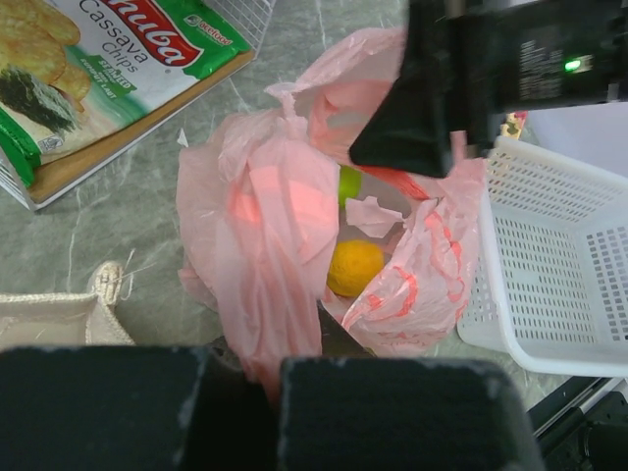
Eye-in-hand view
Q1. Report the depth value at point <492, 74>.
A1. I'd estimate 20.4 cm.

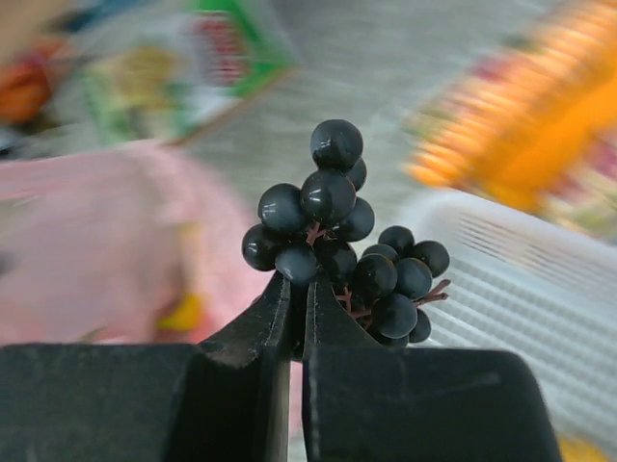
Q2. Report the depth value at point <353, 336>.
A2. I'd estimate 8.2 cm.

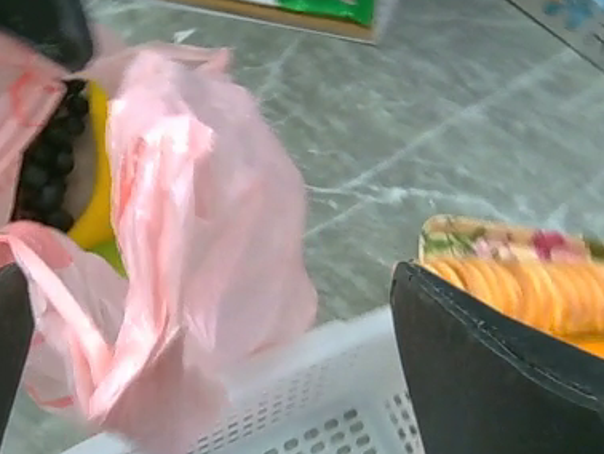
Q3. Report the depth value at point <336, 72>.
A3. I'd estimate 56.6 cm.

